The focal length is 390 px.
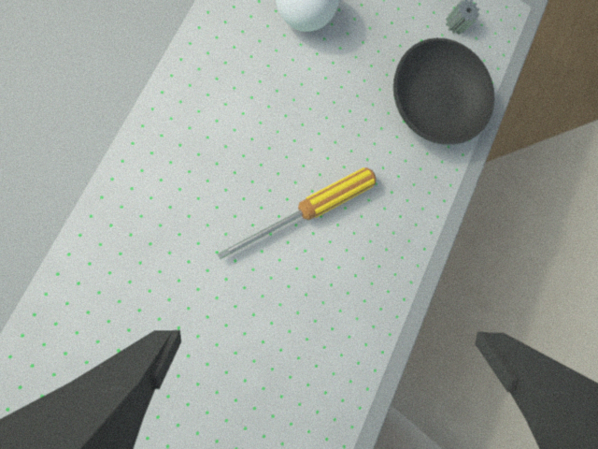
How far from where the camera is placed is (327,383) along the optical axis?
34.6cm

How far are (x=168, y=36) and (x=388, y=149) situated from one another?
226 millimetres

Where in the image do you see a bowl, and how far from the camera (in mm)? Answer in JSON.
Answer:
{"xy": [443, 91], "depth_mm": 392}

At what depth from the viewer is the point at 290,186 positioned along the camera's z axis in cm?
35.7

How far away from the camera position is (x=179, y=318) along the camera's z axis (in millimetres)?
328

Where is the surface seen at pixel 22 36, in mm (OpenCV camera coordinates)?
(-231, -158, 327)

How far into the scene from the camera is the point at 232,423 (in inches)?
12.93

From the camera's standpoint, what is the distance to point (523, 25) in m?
0.42

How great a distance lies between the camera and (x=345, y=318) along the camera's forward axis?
1.165 ft

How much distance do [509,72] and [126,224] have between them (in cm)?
41.1

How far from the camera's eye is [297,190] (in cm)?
35.8

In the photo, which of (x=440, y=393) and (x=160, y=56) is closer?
(x=160, y=56)

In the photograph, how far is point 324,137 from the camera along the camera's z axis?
36.8 centimetres

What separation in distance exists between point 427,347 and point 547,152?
1.777 ft

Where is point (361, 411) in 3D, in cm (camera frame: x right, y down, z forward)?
(5.6, 16.7, 35.0)

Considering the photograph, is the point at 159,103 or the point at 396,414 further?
the point at 396,414

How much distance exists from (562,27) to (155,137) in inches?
66.92

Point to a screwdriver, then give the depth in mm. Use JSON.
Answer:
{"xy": [317, 204], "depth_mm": 340}

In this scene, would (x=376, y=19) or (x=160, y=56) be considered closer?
(x=160, y=56)

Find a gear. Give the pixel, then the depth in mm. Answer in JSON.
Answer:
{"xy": [462, 16], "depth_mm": 383}
